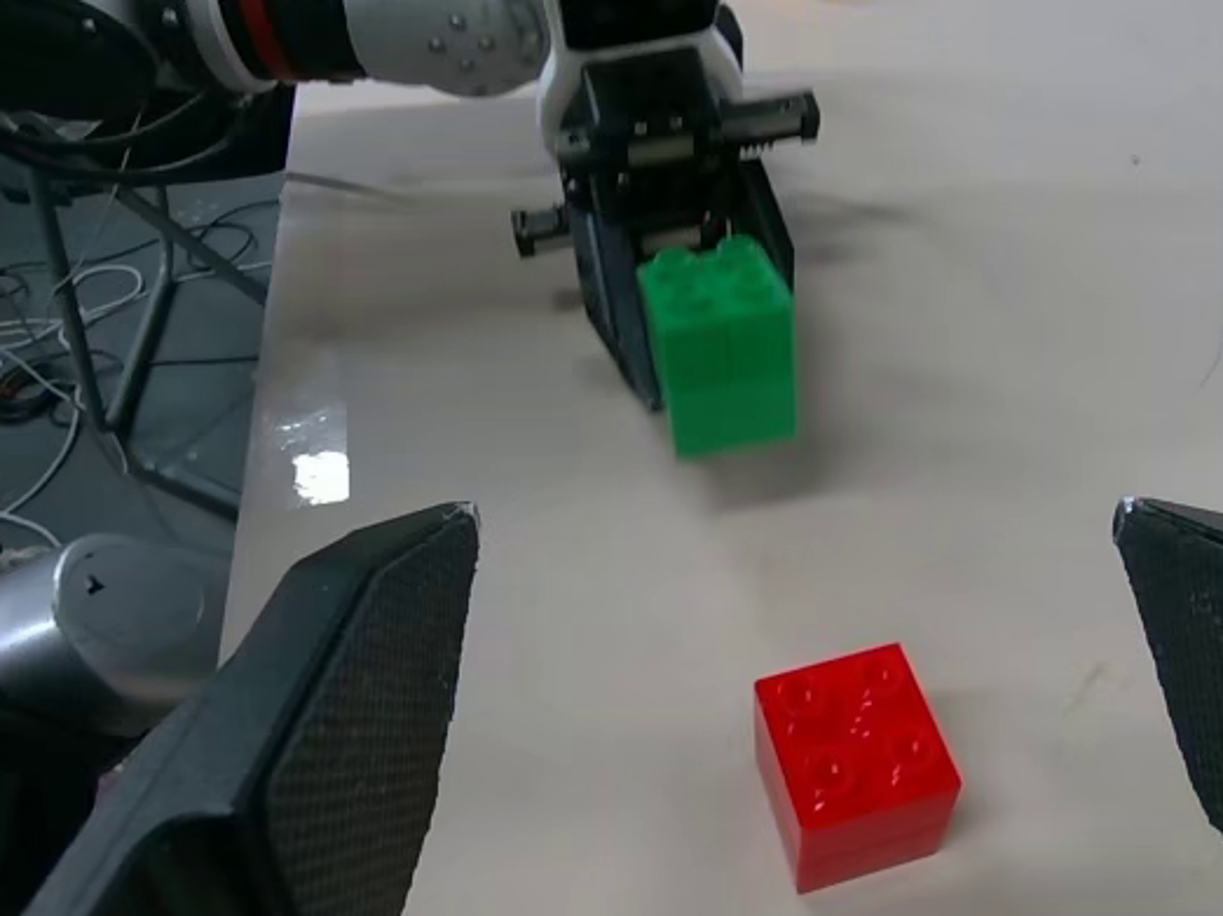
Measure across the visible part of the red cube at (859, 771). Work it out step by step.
True size ≈ 4.2 cm
Edge pixels: (825, 661), (889, 867)
Apparent size = √((889 - 825)² + (867 - 661)²) = 216 px
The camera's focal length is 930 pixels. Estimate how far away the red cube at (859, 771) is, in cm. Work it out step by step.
Depth = focal length × true size / apparent size = 930 × 4.2 / 216 = 18.1 cm
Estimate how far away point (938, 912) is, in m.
0.181
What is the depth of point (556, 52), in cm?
26.5
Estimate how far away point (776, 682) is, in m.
0.181
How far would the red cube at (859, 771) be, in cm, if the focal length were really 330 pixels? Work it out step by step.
Depth = focal length × true size / apparent size = 330 × 4.2 / 216 = 6.4 cm
